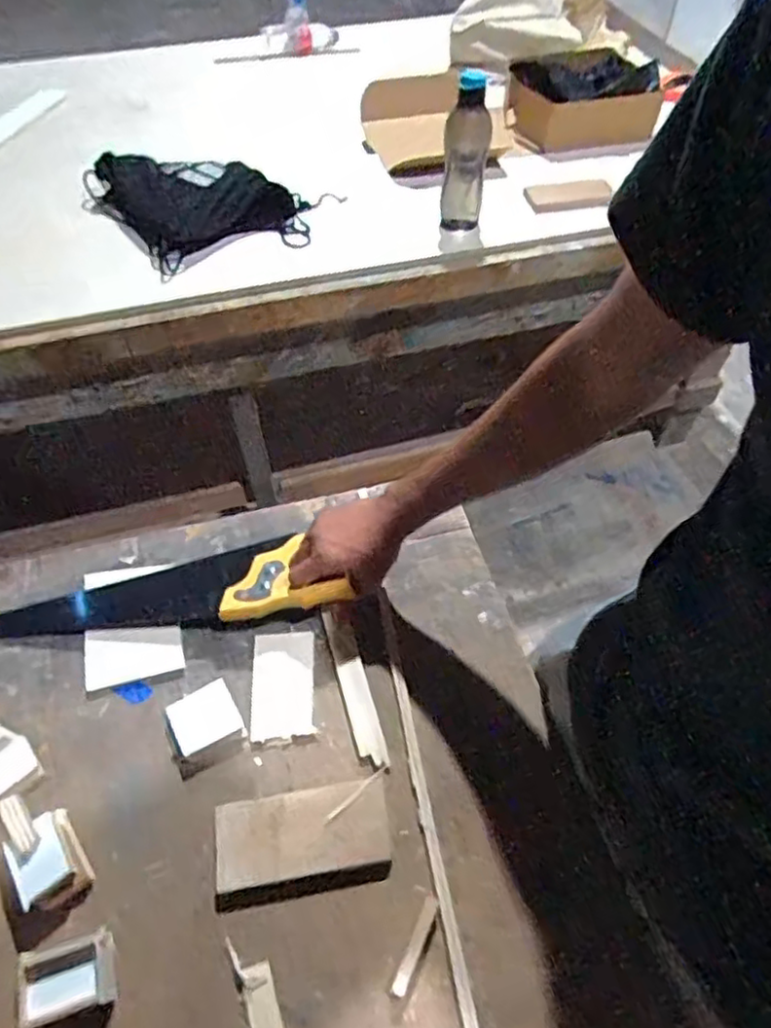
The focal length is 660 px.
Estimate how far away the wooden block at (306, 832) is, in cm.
58.8
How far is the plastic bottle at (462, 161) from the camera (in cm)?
115.7
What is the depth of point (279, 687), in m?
0.67
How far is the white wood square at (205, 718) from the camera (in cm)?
65.2
